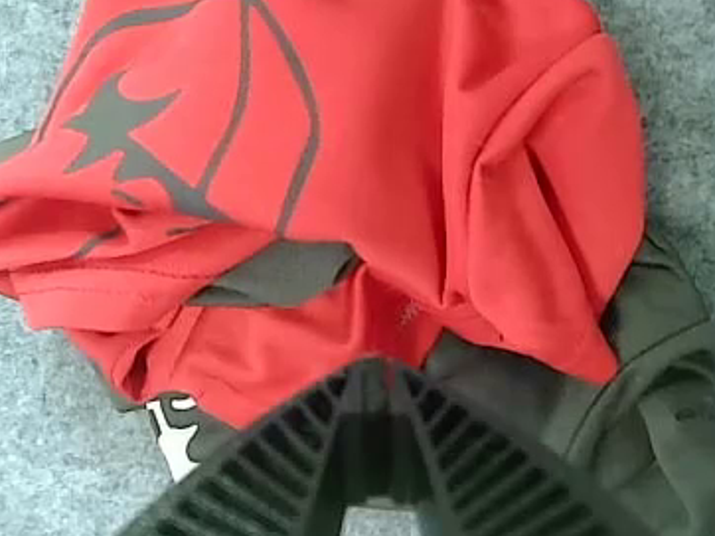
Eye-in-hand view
- How much distance lies between the red printed shirt near x=344, y=133 and the dark olive shirt near x=692, y=420, point to point, in millimetres?
- 128 millimetres
- How much distance lies between the spot at x=623, y=224 and the spot at x=105, y=198, point to point, in millimetres?
- 135 millimetres
- How much distance lies between the spot at x=149, y=206 and the spot at x=660, y=364, point to point, in millimetres?
- 144 millimetres
- How much distance lies between the spot at x=180, y=311 and the spot at x=36, y=242, point to point, in millimetres?
- 41 millimetres
- The red printed shirt near x=344, y=133 — depth, in millimetres?
- 220 millimetres
- Tell me if the spot at x=180, y=311 is beyond 550 millimetres from the camera.
- No
